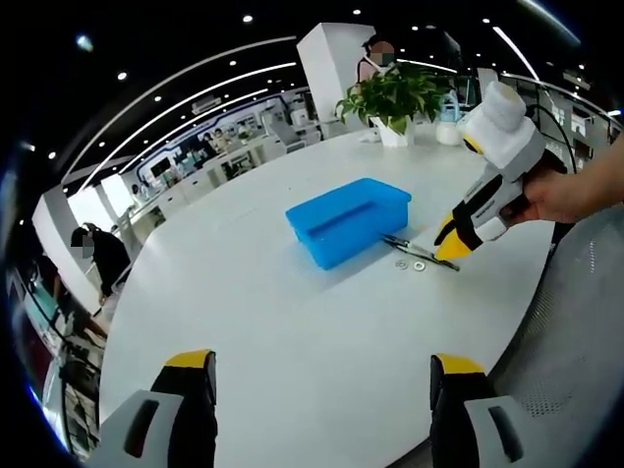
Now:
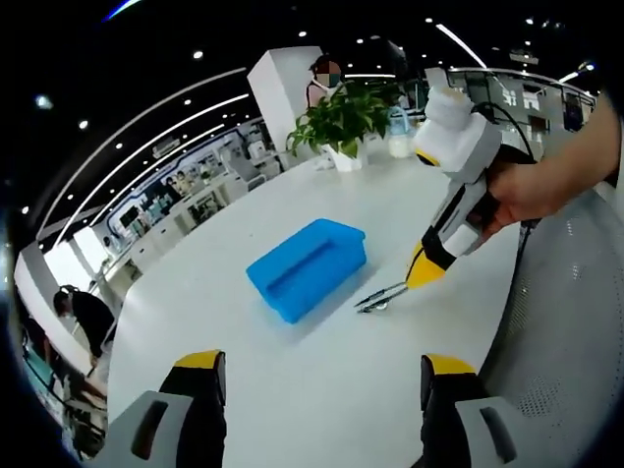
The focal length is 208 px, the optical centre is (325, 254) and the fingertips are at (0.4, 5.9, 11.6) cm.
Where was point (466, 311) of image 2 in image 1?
[495, 293]
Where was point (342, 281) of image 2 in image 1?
[381, 239]
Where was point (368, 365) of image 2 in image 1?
[399, 323]
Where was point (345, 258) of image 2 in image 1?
[385, 218]
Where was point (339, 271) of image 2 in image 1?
[378, 230]
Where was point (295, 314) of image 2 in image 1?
[330, 261]
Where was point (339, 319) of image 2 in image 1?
[375, 272]
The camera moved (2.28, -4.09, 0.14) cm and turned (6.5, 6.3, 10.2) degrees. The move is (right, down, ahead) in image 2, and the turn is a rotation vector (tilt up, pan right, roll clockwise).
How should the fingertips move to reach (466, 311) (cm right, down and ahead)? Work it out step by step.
Match in image 1: (495, 293)
Lens distortion: too large to triangulate
Estimated depth ≈ 20.6 cm
Right of the camera ≈ 17.3 cm
Down from the camera ≈ 7.0 cm
From the fingertips = (right, down, depth) - fingertips = (17.3, 7.0, 20.6) - (0.4, 5.9, 11.6) = (16.9, 1.1, 9.0) cm
Between the fingers? no
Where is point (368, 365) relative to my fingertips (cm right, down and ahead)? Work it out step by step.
Match in image 1: (399, 323)
Lens distortion: too large to triangulate
Estimated depth ≈ 20.4 cm
Right of the camera ≈ 4.8 cm
Down from the camera ≈ 12.3 cm
From the fingertips = (right, down, depth) - fingertips = (4.8, 12.3, 20.4) - (0.4, 5.9, 11.6) = (4.4, 6.4, 8.8) cm
Between the fingers? no
